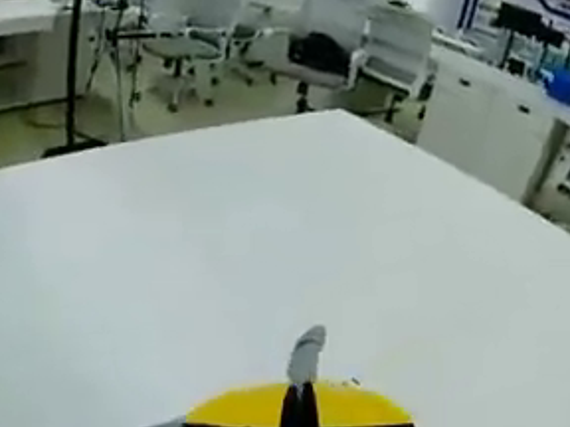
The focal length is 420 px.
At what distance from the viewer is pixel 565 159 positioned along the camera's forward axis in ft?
6.613

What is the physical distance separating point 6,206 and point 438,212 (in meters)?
0.608

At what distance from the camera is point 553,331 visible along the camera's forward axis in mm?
425

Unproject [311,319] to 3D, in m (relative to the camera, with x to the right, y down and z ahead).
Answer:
(0.025, 0.101, 0.391)

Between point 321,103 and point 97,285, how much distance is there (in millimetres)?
2941

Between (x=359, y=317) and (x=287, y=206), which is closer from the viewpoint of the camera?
(x=359, y=317)

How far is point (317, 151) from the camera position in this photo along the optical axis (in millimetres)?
729

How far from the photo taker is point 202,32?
2.894m

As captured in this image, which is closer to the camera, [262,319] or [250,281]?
[262,319]

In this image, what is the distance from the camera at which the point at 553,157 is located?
90.89 inches

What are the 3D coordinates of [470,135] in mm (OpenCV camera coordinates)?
(1149, -480, 2392)

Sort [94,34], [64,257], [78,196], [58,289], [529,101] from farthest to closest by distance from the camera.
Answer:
[529,101]
[94,34]
[78,196]
[64,257]
[58,289]

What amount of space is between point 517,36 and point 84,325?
6.062 metres

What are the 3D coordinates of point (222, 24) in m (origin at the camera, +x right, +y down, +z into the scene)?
(-0.497, -1.499, 3.066)

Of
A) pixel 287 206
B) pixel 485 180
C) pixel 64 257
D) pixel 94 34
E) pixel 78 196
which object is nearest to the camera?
pixel 64 257

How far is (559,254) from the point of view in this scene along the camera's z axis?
592 millimetres

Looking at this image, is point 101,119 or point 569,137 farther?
point 101,119

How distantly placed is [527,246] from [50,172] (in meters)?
0.720

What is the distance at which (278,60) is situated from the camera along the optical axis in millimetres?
2550

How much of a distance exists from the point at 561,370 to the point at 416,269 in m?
0.219

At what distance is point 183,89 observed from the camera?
3.169 m

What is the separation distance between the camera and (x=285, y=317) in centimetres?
38.6

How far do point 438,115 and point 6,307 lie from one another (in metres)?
2.629
